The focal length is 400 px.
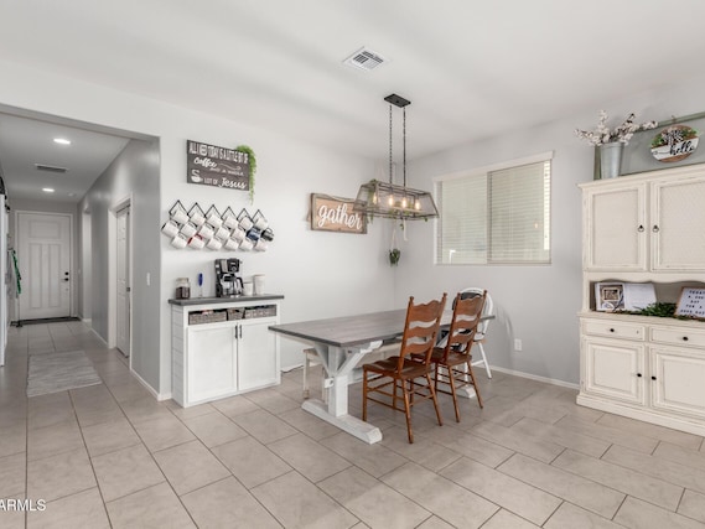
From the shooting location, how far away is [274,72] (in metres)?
2.97

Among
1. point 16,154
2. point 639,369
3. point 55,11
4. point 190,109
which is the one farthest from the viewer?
point 16,154

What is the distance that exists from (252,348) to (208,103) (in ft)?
7.45

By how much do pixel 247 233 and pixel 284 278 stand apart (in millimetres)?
693

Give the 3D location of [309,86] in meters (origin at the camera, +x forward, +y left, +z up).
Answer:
(3.19, 0.35, 1.43)

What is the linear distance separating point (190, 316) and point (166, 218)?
2.99 ft

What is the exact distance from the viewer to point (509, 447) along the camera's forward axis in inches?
104

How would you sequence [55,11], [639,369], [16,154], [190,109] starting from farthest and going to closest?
[16,154], [190,109], [639,369], [55,11]

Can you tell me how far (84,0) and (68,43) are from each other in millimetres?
572

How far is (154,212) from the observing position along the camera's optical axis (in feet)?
12.1

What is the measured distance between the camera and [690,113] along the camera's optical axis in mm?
3145

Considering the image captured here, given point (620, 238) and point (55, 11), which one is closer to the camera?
point (55, 11)

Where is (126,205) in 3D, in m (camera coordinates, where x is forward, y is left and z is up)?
(4.79, 2.71, 0.72)

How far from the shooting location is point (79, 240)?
28.1 feet

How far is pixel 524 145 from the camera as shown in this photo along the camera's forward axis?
4198 mm

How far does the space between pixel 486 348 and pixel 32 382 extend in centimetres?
485

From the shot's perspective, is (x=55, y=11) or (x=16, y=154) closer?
(x=55, y=11)

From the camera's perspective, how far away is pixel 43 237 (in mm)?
8360

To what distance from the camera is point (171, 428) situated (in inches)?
117

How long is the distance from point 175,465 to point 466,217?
387 cm

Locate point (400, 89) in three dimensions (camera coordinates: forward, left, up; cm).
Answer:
(325, -40, 143)

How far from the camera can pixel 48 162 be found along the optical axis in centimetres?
540

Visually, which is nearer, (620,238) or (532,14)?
(532,14)
